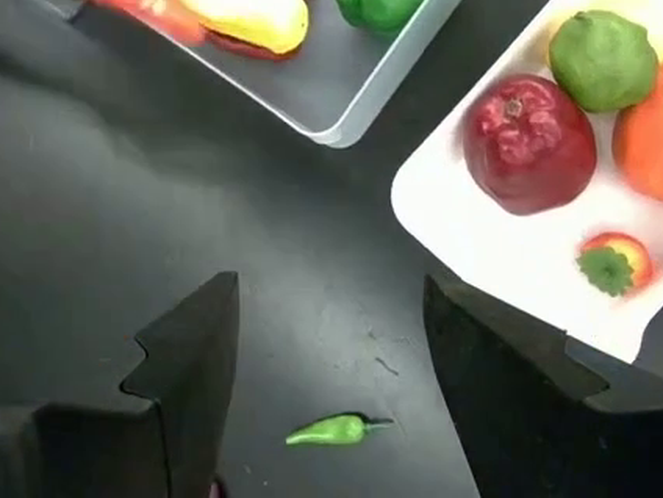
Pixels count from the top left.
If an outpainting tool extended the scene outward past the green chili @ 338,429, away from the strawberry @ 613,260, which border would grow, left or right? Left
If the arm picks up the strawberry @ 613,260 and sets it down on the green chili @ 338,429, is its sideways motion in the image rightward? No
Trimming the image from the bottom edge upward, which of the strawberry @ 613,260 or the green chili @ 338,429 stays visible longer? The strawberry
Tearing strips off a print of this image starting at its top, which of the strawberry @ 613,260 or the green chili @ 338,429 is torn away first? The strawberry
